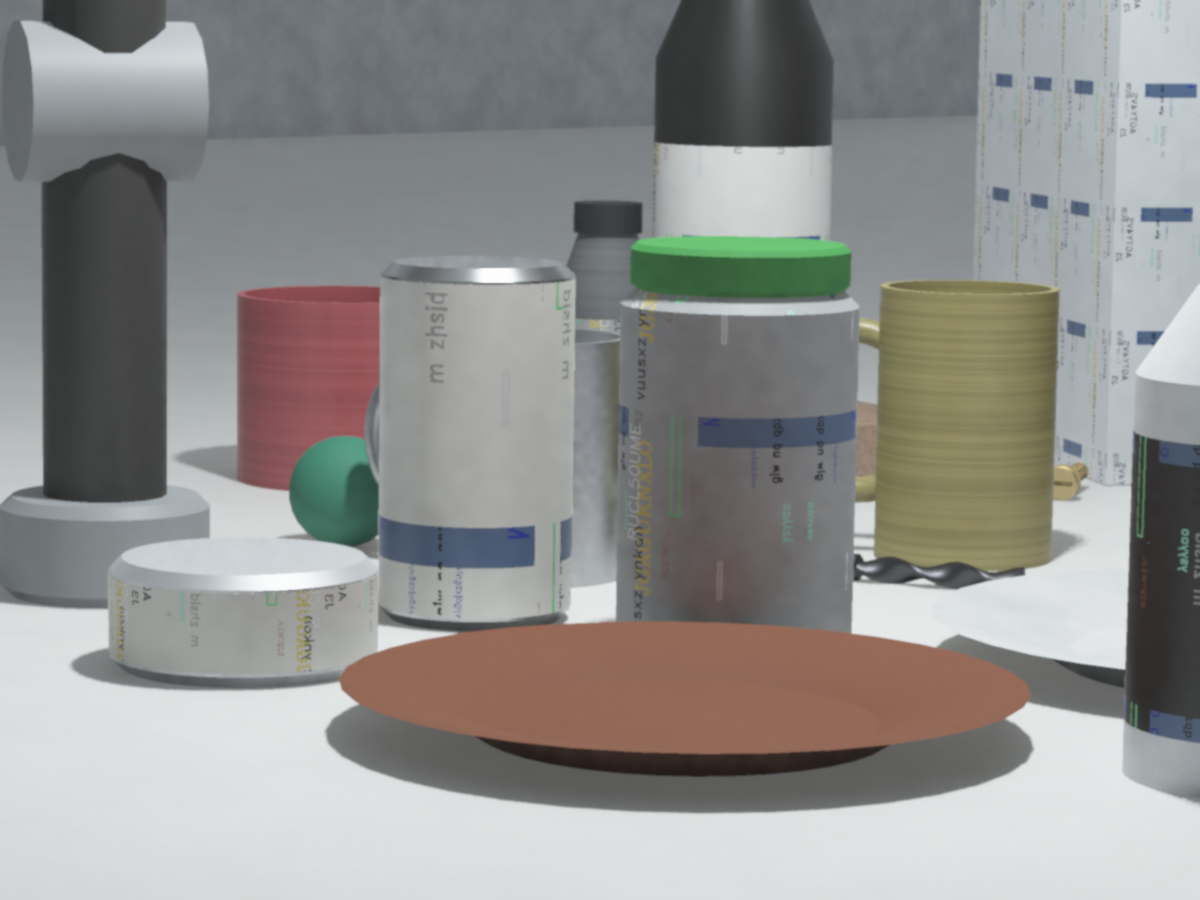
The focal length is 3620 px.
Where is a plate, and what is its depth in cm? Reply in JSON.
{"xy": [684, 694], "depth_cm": 109.2}
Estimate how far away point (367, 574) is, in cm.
113.4
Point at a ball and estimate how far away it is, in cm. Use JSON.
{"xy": [336, 492], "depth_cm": 137.0}
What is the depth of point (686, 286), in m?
1.149
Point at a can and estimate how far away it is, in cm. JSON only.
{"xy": [476, 441], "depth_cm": 120.3}
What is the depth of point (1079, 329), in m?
1.628
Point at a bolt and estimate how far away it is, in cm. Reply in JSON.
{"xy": [1068, 480], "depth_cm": 154.7}
